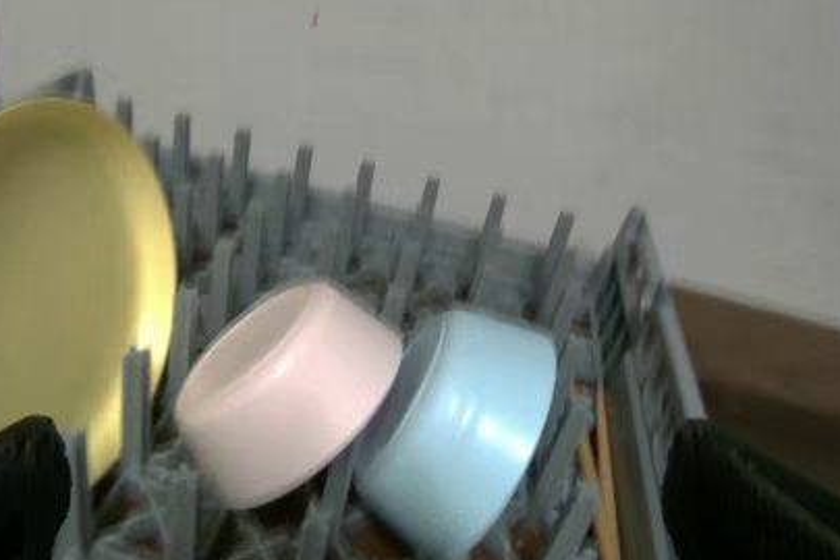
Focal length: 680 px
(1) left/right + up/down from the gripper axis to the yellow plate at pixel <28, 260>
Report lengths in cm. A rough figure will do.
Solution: It's 15 centimetres to the left and 8 centimetres down.
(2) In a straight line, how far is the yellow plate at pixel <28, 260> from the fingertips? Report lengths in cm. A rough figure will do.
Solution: Estimated at 26 centimetres.
